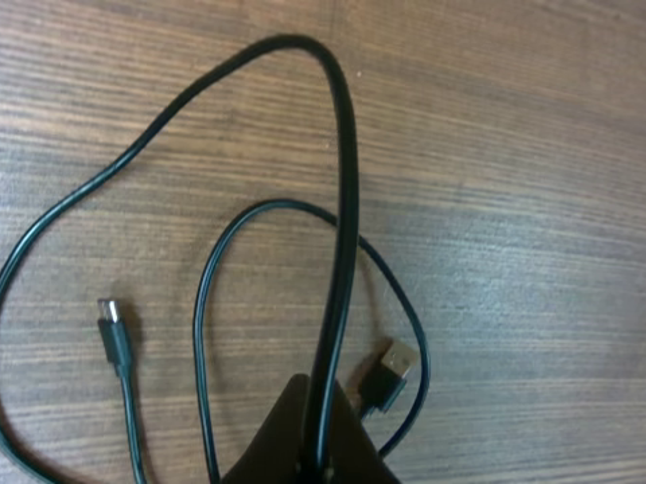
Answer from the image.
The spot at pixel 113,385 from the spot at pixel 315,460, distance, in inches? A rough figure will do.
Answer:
5in.
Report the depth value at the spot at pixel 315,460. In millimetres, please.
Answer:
63mm.
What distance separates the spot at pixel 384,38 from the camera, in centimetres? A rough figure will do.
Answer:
18cm.
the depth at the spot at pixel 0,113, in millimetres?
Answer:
138mm.
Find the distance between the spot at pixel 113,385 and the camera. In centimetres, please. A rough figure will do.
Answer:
15cm.
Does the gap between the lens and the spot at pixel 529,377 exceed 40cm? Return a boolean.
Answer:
False
